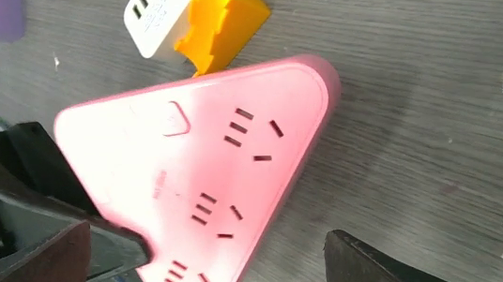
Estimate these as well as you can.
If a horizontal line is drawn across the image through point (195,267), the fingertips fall above it.
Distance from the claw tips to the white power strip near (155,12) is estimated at 186 mm.
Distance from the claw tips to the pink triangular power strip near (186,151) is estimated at 43 mm.
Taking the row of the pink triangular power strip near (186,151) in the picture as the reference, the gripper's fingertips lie below it.
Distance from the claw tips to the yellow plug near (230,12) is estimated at 145 mm.
